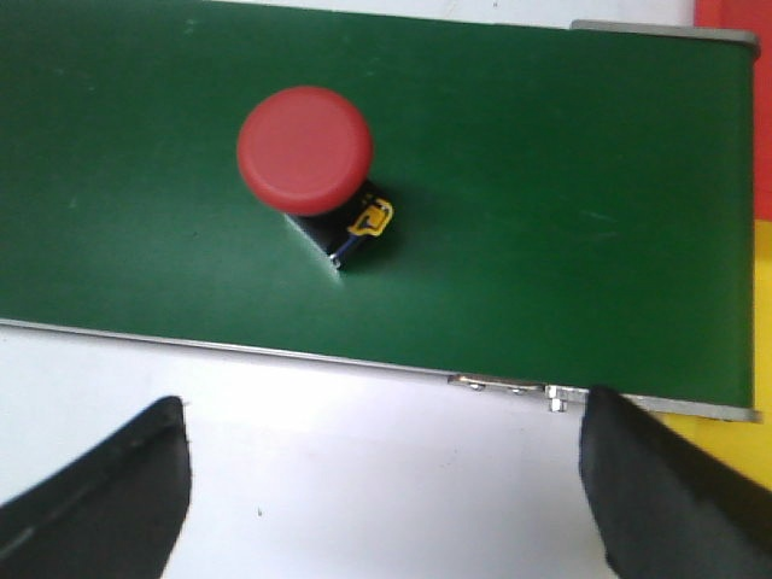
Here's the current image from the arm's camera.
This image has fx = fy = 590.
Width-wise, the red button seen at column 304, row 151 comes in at 3.8 centimeters.
